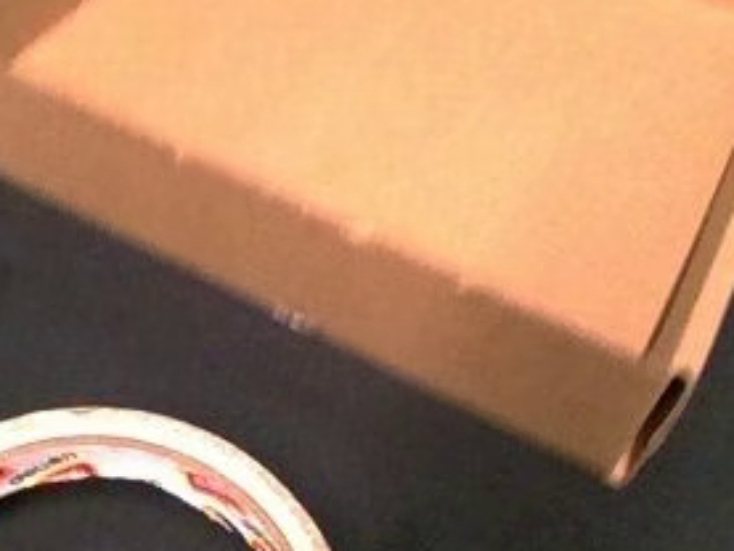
**the point at (x=3, y=459) vs the point at (x=213, y=290), which is further away**
The point at (x=213, y=290)

**distance camera the point at (x=578, y=403)**
About 21.5 cm

**Please give distance of the point at (x=287, y=170) from the point at (x=213, y=290).**
About 4.5 cm

**Measure how far the point at (x=663, y=361) and the point at (x=488, y=305) are from each other.**
About 3.5 cm

**Measure the point at (x=578, y=403) to the point at (x=99, y=380), straight line.**
About 10.2 cm

**For this image, is the camera closer to the point at (x=287, y=170) or not, when compared with the point at (x=488, y=305)?**
No

**At what distance from the camera does the point at (x=663, y=361) appear?**
About 20.3 cm

